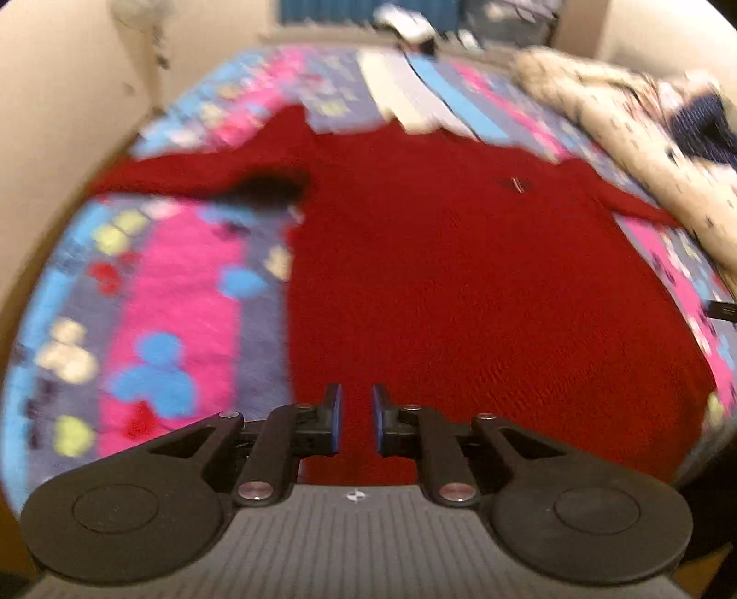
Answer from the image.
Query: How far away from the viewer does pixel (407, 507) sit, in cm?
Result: Roughly 5.6 centimeters from the viewpoint.
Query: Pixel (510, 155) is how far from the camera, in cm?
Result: That's 51.8 centimeters.
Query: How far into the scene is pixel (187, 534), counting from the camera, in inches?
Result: That's 1.7 inches.
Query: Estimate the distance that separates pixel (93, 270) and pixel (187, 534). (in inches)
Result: Around 14.4 inches, point to point.
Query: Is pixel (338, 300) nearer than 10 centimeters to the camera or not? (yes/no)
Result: no
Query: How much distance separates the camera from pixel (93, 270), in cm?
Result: Maybe 28.9 centimeters.
